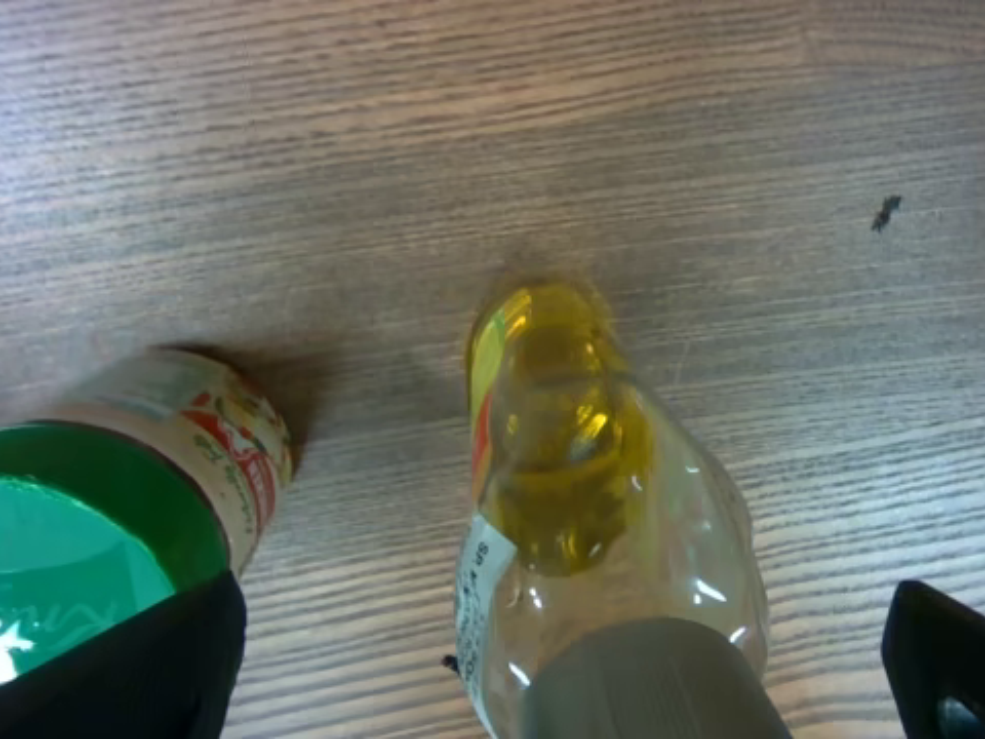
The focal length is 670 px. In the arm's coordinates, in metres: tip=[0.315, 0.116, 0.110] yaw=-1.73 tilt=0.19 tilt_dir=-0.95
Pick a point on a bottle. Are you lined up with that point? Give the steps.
Bottle: pixel (608, 581)
Spot straight below the gripper: (511, 366)
Error right in the image ≈ 0.004 m
Error up in the image ≈ 0.013 m, ignoring height (the point only appears below the landing spot because of the viewpoint)
Image right, in the arm's axes = (cos(yaw), sin(yaw)) = (cos(-1.73), sin(-1.73)) = (-0.159, -0.987)
Image up, in the arm's axes = (-sin(yaw), cos(yaw)) = (0.987, -0.159)
Move = error right × image right + error up × image up = 0.004 × (-0.159, -0.987) + 0.013 × (0.987, -0.159) = (0.012, -0.006) m
Target = tip + move = (0.315, 0.116) + (0.012, -0.006) = (0.327, 0.110) m
Length of the move = √(0.012² + (-0.006)²) = 0.013 m
Lined up (within 0.02 m)? 0.013 < 0.02, so yes
